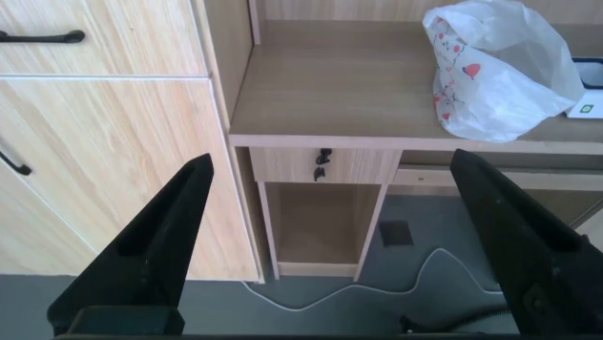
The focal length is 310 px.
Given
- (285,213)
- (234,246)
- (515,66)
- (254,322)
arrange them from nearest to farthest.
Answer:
(515,66)
(234,246)
(254,322)
(285,213)

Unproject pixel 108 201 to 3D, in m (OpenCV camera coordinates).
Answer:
(-0.388, 0.065, 0.635)

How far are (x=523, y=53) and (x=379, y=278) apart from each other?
2.279 feet

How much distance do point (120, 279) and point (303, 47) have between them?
67.2 cm

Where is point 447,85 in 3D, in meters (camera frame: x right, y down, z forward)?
(0.240, -0.139, 0.527)

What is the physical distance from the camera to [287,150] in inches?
21.24

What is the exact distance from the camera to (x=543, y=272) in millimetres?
81

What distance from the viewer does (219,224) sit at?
0.692 meters

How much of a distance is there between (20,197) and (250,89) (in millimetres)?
511

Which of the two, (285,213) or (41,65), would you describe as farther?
(285,213)

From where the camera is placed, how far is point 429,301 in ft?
3.050

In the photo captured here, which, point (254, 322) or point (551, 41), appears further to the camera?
point (254, 322)

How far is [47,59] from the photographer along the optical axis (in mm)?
415

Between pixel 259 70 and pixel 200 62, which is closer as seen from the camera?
pixel 200 62

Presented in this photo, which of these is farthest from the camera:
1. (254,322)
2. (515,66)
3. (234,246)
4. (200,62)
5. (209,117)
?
(254,322)

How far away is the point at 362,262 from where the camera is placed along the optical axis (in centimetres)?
86.5

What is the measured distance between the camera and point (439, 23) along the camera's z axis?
1.871ft

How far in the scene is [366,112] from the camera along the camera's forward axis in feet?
1.797

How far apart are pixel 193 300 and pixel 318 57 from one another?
29.72 inches

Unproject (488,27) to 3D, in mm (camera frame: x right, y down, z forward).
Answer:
(358, -274, 614)

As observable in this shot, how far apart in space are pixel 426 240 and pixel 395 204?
0.514 ft

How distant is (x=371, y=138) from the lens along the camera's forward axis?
50.8 centimetres

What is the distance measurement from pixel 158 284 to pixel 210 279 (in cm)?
88.2
